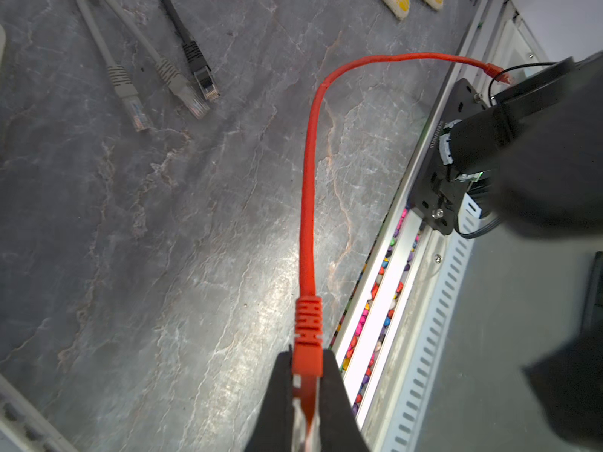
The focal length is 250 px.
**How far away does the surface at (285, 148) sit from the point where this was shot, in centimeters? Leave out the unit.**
23.0

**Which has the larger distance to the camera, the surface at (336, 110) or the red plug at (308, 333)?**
surface at (336, 110)

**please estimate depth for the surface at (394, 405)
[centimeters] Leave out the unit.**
26.0

